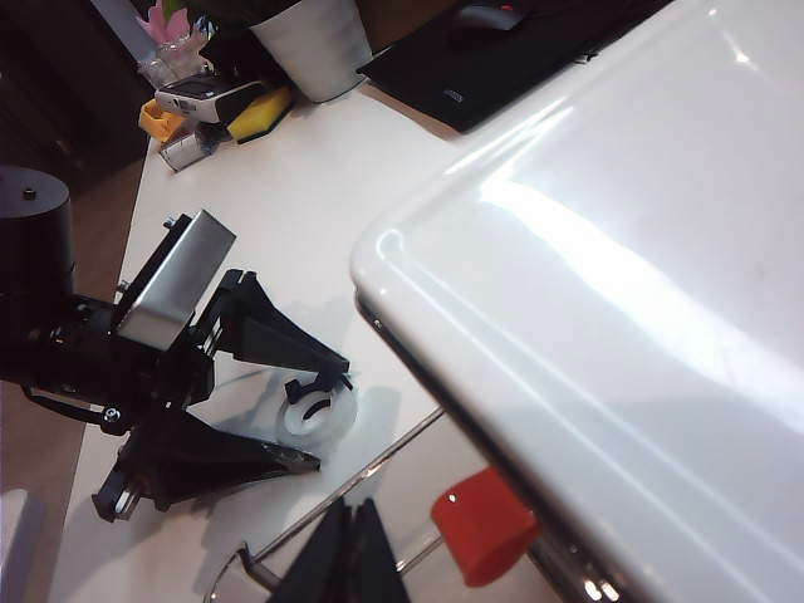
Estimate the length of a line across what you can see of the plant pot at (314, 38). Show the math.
Physical span ≈ 13.1 cm
Opposite edges: (283, 66), (362, 25)
Apparent span = √((362 - 283)² + (66 - 25)²) = 89 px
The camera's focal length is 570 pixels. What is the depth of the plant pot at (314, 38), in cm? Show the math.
Depth = focal length · physical span / apparent span = 570 · 13.1 / 89 = 83.9 cm
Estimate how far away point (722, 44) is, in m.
0.126
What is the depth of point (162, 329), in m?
0.256
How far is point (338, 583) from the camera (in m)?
0.084
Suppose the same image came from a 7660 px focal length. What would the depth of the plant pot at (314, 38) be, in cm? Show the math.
Depth = focal length · physical span / apparent span = 7660 · 13.1 / 89 = 1127.5 cm
